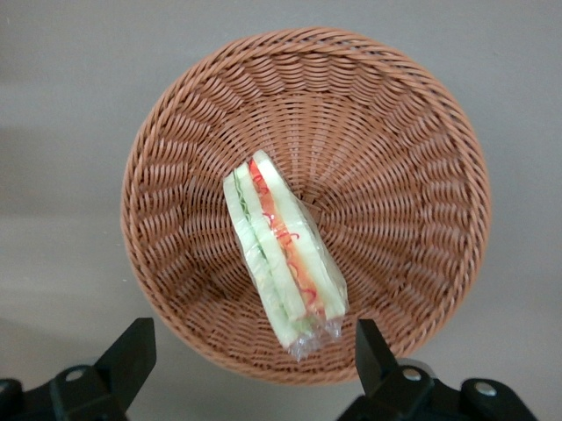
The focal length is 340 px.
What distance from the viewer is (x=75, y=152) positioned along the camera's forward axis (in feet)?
1.047

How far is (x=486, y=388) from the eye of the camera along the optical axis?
0.094m

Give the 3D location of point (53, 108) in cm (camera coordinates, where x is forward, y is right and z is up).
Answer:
(31.1, -21.1, 9.8)

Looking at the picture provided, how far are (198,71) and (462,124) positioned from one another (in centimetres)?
19.6

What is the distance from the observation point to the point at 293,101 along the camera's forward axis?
29.0cm

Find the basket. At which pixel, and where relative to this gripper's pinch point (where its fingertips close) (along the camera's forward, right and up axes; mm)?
[396, 158], offset (132, 111, 102)

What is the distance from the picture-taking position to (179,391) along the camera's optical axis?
1.235ft

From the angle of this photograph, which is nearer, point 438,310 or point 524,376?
point 438,310

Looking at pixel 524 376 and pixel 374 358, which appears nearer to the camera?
pixel 374 358

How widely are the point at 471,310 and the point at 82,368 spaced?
1.142 feet

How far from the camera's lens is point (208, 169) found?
12.03 inches

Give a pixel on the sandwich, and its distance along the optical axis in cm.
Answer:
(283, 253), 23.5 cm

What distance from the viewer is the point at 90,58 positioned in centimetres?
30.0

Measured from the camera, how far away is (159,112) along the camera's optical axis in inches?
10.12

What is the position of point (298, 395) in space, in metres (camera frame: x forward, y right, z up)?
(0.372, 0.016, -0.198)

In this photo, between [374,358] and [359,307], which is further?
[359,307]

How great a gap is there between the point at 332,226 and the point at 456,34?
19.3 centimetres

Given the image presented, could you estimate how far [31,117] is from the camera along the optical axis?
31.3cm

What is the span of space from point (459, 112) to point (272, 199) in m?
0.149
